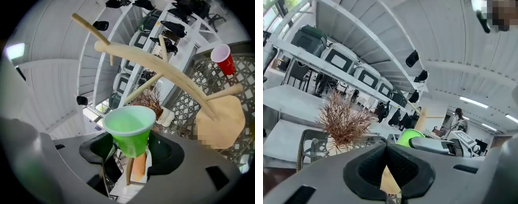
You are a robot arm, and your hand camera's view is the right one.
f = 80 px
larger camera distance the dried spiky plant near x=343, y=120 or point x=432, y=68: Point x=432, y=68
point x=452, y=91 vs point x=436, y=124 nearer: Point x=452, y=91
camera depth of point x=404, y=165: 6.5 cm
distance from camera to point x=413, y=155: 6.8 cm
